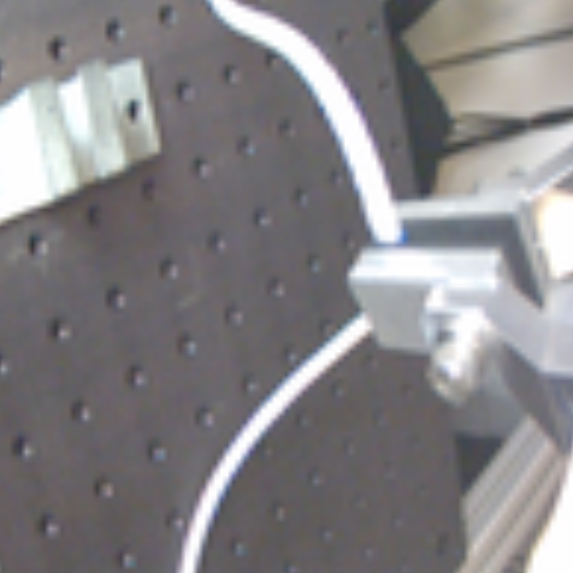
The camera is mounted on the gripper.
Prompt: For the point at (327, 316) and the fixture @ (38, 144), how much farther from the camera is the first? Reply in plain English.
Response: The point at (327, 316) is more remote from the camera than the fixture @ (38, 144) by 11 cm.

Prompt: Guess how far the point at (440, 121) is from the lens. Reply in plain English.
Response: The point at (440, 121) lies at roughly 95 cm from the camera.

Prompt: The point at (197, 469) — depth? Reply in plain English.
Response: The range from the camera to the point at (197, 469) is 26 cm.

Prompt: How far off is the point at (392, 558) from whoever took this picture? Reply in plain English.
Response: Measured from the camera, the point at (392, 558) is 34 cm away.

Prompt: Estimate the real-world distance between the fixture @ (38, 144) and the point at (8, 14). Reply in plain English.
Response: In the real scene, the fixture @ (38, 144) and the point at (8, 14) are separated by 5 cm, point to point.

